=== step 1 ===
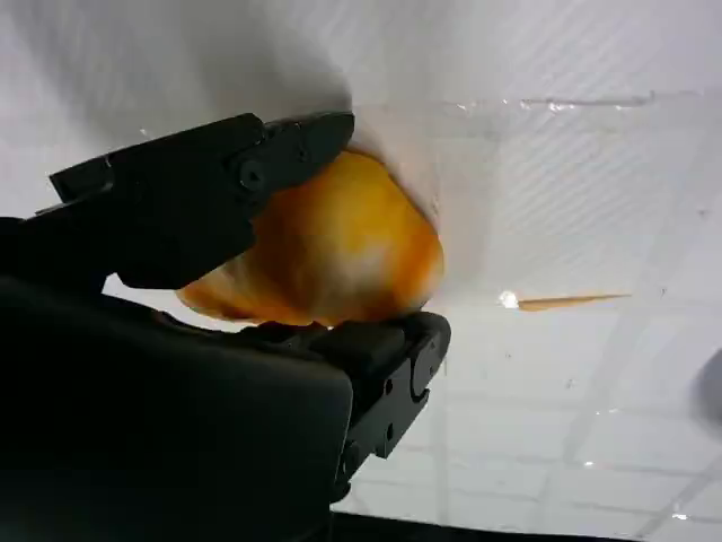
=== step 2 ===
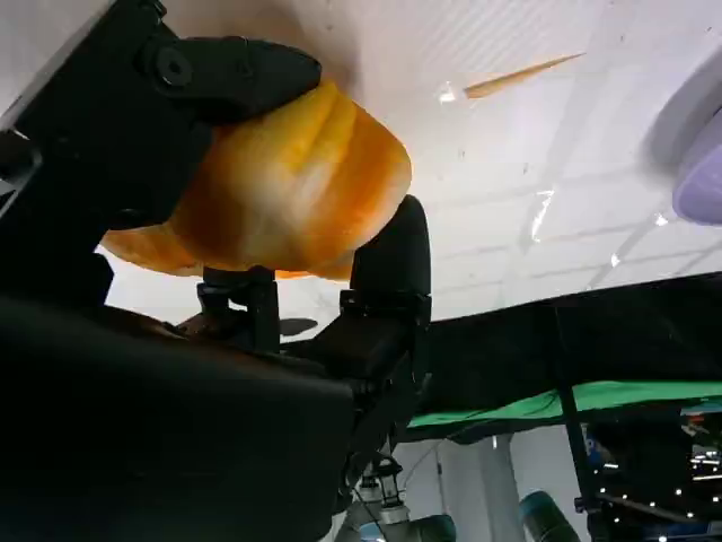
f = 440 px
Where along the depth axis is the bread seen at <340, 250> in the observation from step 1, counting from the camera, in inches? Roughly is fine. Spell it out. Five inches.
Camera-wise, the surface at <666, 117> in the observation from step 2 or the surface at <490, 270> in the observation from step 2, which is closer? The surface at <666, 117> in the observation from step 2.
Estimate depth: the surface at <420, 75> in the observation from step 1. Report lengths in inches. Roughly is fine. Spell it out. Five inches.
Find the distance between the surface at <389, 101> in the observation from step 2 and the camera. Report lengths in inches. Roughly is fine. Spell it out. Seven inches.
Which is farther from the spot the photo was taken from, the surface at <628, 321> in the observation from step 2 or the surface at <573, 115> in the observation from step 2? The surface at <628, 321> in the observation from step 2.
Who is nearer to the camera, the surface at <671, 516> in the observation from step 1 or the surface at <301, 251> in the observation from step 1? The surface at <301, 251> in the observation from step 1.
